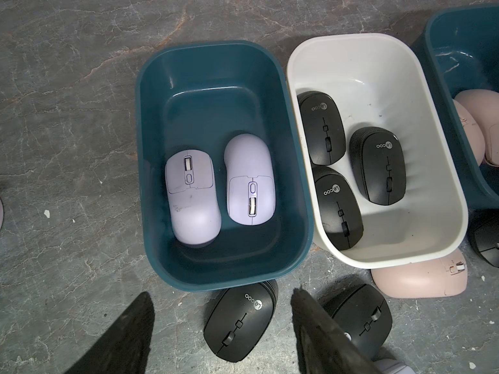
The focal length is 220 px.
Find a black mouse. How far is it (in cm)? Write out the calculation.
Location: (375, 150)
Edges: (370, 127), (387, 205)
Size in the image = √((387 − 370)² + (205 − 127)²) = 80 px
Actual size ≈ 9.4 cm
Distance from the camera = focal length × actual size ÷ size in the image = 220 × 9.4 ÷ 80 = 25.9 cm
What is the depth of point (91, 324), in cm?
24.6
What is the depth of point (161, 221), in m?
0.240
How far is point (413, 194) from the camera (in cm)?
27.2
